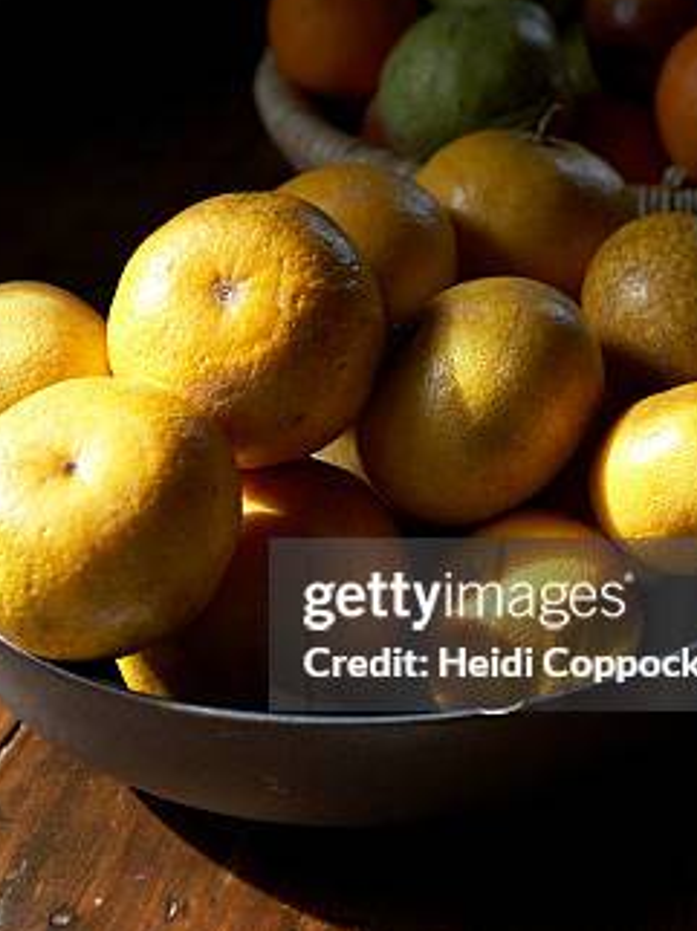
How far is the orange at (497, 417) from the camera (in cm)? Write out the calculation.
Edge pixels: (558, 292), (408, 516)
Real span: about 8.3 cm
Span in pixels = sqrt((558 - 408)^2 + (516 - 292)^2) = 270 px
Focal length: about 1790 px
Depth = focal length * real span / span in pixels = 1790 * 8.3 / 270 = 55.0 cm
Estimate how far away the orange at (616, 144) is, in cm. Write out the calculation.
Edge pixels: (579, 109), (661, 181)
Real span: about 5.7 cm
Span in pixels = sqrt((661 - 579)^2 + (181 - 109)^2) = 109 px
Depth = focal length * real span / span in pixels = 1790 * 5.7 / 109 = 93.6 cm
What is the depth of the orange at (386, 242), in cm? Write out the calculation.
Edge pixels: (312, 169), (426, 309)
Real span: about 6.2 cm
Span in pixels = sqrt((426 - 312)^2 + (309 - 169)^2) = 181 px
Depth = focal length * real span / span in pixels = 1790 * 6.2 / 181 = 61.3 cm
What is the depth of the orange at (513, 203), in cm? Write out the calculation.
Edge pixels: (422, 186), (628, 187)
Real span: about 7.8 cm
Span in pixels = sqrt((628 - 422)^2 + (187 - 186)^2) = 206 px
Depth = focal length * real span / span in pixels = 1790 * 7.8 / 206 = 67.8 cm
